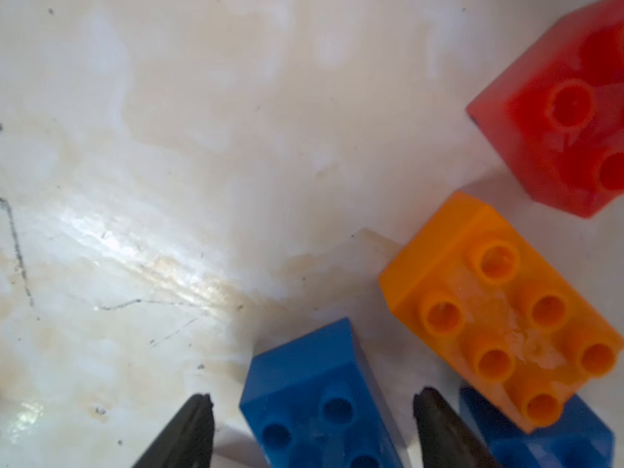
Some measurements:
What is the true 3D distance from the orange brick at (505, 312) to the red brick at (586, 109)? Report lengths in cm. Close to 4.3cm.
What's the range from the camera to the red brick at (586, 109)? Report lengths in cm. About 7.0cm from the camera.
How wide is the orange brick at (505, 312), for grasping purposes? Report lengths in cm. It measures about 3.2cm.
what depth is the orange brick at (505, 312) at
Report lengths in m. Roughly 0.082m from the viewpoint.
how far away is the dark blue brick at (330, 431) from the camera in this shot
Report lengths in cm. That's 8.7cm.
